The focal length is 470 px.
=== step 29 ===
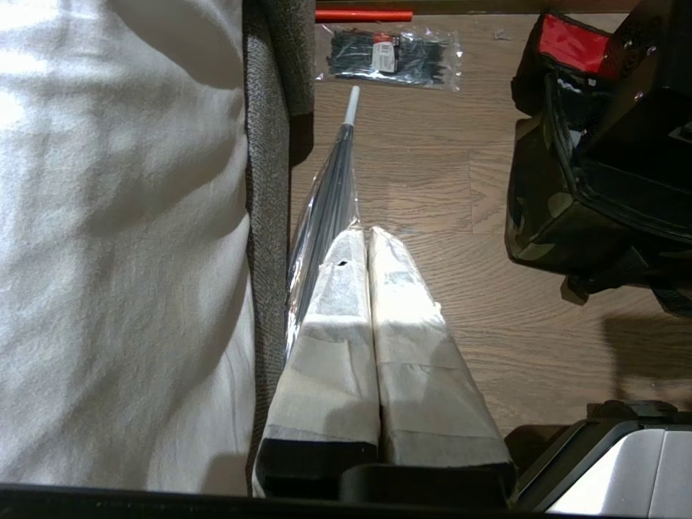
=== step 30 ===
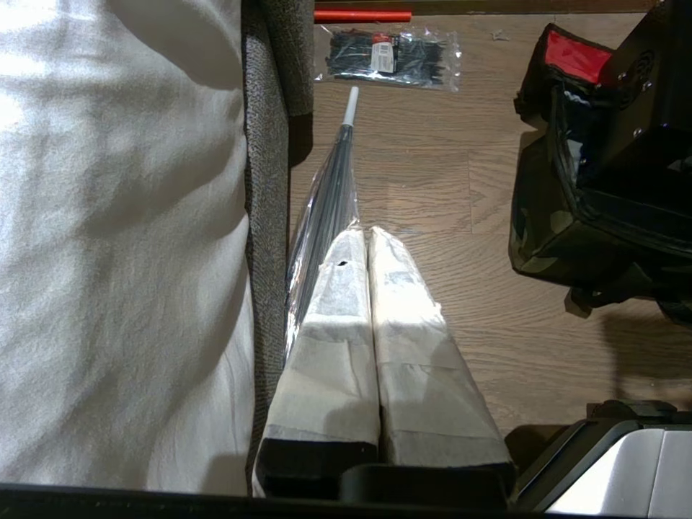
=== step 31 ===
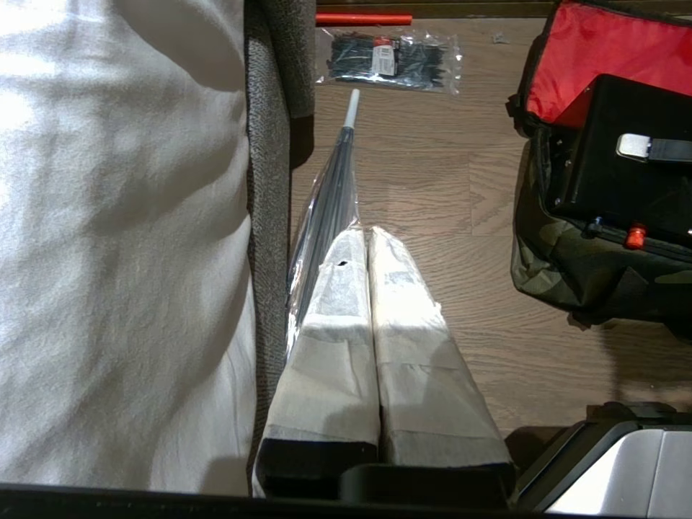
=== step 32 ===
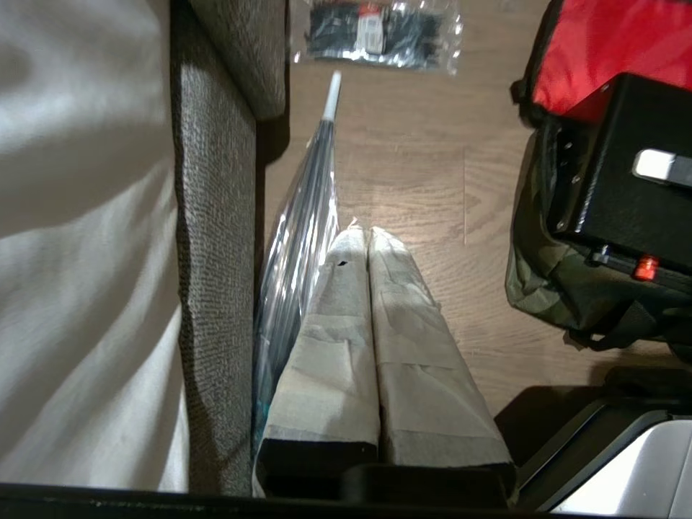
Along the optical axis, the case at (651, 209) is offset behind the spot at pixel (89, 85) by 28 centimetres.
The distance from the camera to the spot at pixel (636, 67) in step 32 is 58 centimetres.
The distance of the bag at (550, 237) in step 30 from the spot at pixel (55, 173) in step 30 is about 57 centimetres.
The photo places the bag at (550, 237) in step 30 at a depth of 59 centimetres.
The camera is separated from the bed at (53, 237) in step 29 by 13 centimetres.
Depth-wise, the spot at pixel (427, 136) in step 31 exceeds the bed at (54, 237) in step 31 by 59 centimetres.
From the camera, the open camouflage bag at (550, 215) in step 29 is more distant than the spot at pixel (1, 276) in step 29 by 46 centimetres.
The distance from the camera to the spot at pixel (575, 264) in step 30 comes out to 62 centimetres.
